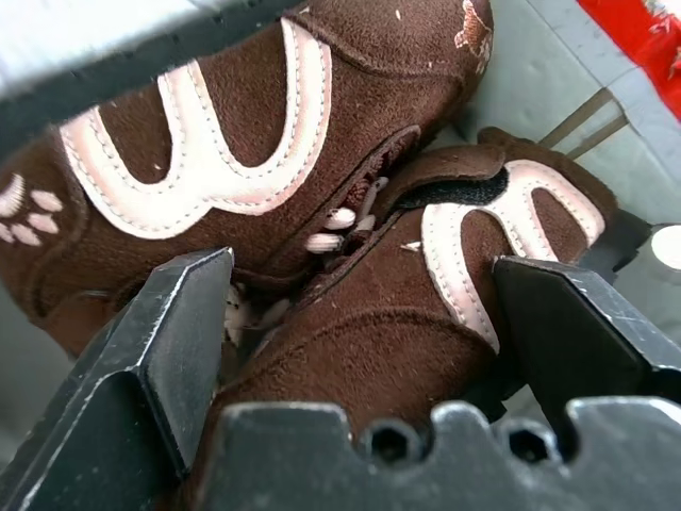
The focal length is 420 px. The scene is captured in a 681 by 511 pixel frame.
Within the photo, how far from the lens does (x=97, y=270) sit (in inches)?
3.87

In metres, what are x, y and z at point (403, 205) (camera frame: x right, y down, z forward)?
(0.019, -0.014, 0.117)

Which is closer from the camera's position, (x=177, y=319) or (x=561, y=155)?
(x=177, y=319)

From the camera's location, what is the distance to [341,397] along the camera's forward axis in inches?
3.52

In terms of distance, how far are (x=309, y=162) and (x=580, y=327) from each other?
70 mm

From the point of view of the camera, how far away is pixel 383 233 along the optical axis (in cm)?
11.3

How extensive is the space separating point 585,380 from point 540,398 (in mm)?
17

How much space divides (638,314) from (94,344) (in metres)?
0.087

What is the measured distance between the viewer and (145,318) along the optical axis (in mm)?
66

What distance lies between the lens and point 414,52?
0.109 meters

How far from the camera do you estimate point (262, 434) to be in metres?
0.052

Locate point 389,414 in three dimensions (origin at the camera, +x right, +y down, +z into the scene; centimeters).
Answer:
(1.2, 3.4, 8.9)

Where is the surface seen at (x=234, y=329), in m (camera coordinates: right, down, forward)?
(-0.028, 0.021, 0.118)

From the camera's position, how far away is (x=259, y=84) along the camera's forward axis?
98mm

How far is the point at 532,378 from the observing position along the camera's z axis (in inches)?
3.53

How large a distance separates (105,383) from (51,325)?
62 millimetres

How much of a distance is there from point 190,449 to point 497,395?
6.8cm

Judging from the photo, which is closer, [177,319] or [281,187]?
[177,319]

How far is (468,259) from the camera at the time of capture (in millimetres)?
104

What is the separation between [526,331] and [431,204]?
1.57 inches
